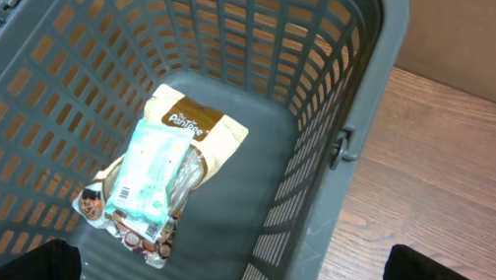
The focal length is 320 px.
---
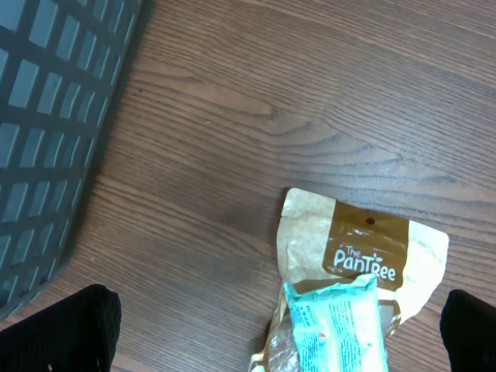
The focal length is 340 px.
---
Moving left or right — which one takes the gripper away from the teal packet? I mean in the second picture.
left
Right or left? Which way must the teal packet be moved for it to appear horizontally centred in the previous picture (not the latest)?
right
